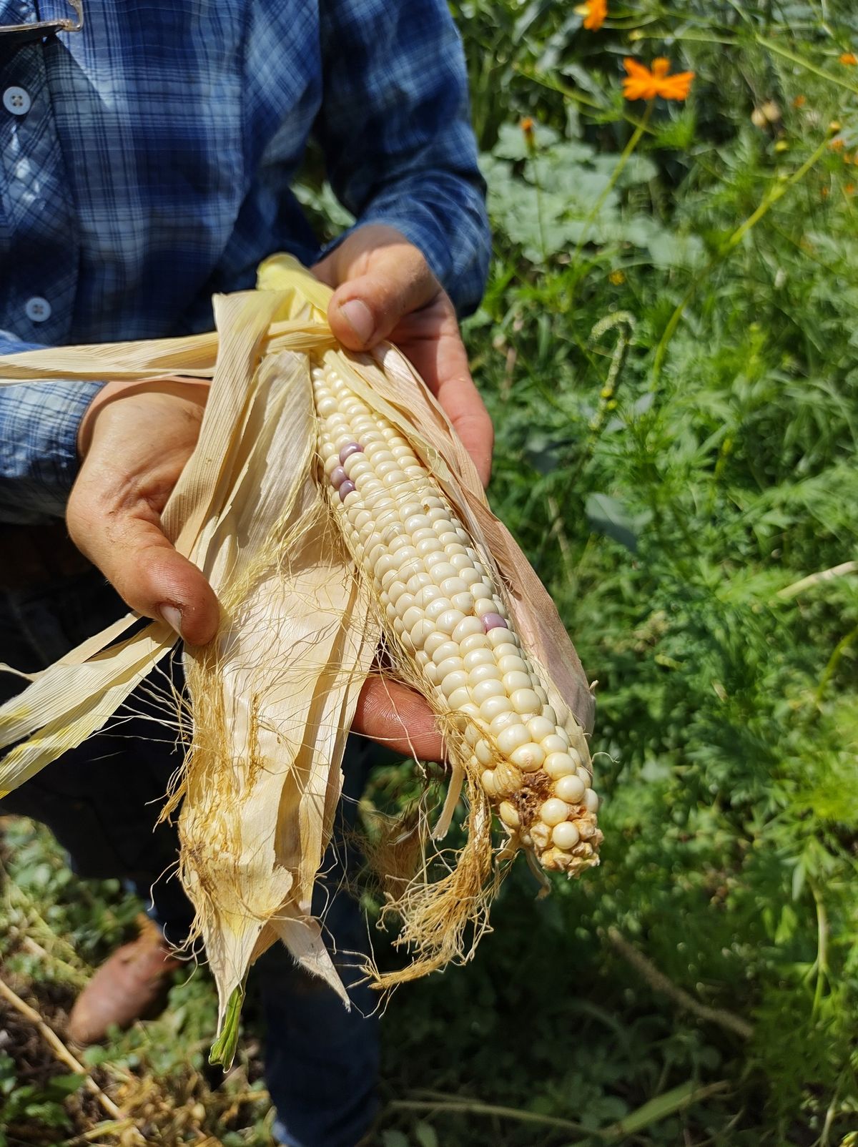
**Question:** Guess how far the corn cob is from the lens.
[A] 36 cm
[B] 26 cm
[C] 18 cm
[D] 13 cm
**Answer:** A

